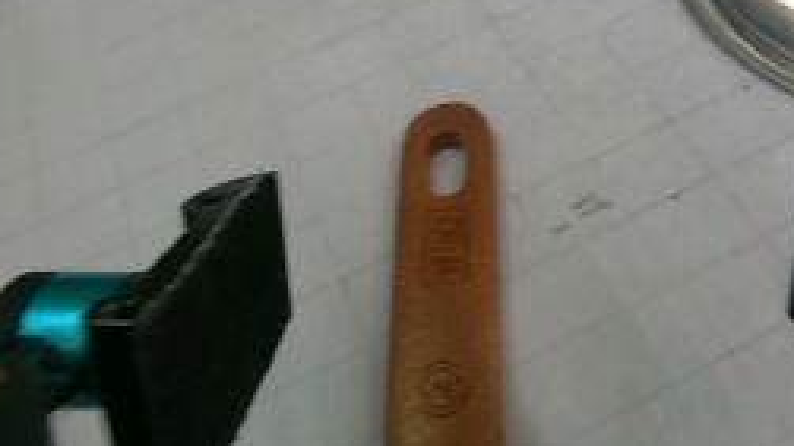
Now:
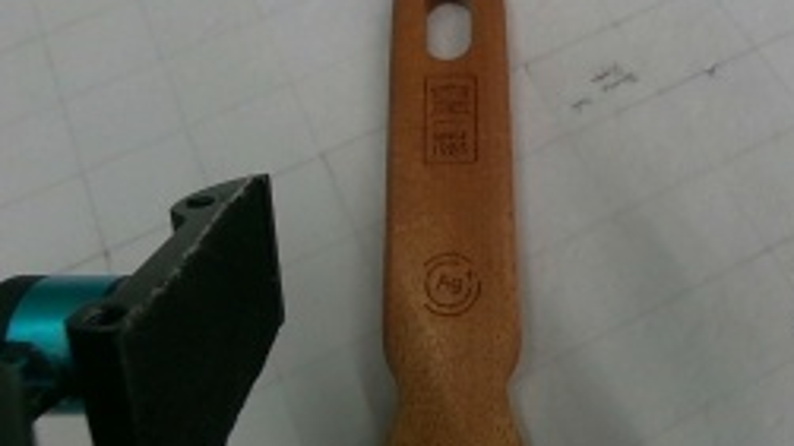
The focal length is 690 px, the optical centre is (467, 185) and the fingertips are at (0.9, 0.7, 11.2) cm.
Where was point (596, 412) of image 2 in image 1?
out of view
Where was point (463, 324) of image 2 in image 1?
[453, 424]
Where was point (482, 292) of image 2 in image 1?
[470, 395]
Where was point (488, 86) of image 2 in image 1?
[478, 217]
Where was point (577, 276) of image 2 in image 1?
[557, 381]
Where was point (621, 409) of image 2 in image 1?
out of view
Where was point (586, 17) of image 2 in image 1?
[567, 154]
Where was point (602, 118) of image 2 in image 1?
[580, 241]
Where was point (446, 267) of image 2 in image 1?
[439, 373]
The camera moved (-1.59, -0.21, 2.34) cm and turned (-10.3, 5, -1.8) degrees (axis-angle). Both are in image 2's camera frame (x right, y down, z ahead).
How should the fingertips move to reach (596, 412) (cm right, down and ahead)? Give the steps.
Same point in image 1: out of view, so can't triangulate
Depth ≈ 12.4 cm
Right of the camera = (x − centre x) × depth / focal length = (596 − 467) × 12.4 / 690 = 2.3 cm
Down from the camera = (y − centre y) × depth / focal length = (412 − 185) × 12.4 / 690 = 4.1 cm
From the fingertips = (right, down, depth) − fingertips = (2.3, 4.1, 12.4) − (0.9, 0.7, 11.2) = (1.4, 3.4, 1.2) cm
If I closed now, would that point be between the fingertips? no
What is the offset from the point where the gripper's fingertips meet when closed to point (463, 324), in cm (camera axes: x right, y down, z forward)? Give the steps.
Same point in image 1: (453, 424)
Lens distortion: small
With the camera's turn undone = (453, 424) rotated by (10.3, -5, 1.8) degrees = (389, 291)
Disparity in x = 389 − 463 = -74 px
Pixels from centre = 389 − 467 = -78 px
Depth = (focal length × move right − pixels from centre × move ahead) / disparity = (690 × (-1.59) − (-78) × 2.34) / (-74) = (-1097.1 − (-182.52)) / (-74) = -914.58 / (-74) = 12.4 cm
Right of the camera = (x − centre x) × depth / focal length = (463 − 467) × 12.4 / 690 = -0.1 cm
Down from the camera = (y − centre y) × depth / focal length = (324 − 185) × 12.4 / 690 = 2.5 cm
From the fingertips = (right, down, depth) − fingertips = (-0.1, 2.5, 12.4) − (0.9, 0.7, 11.2) = (-1.0, 1.8, 1.2) cm
If I closed now, would that point be between the fingertips? no
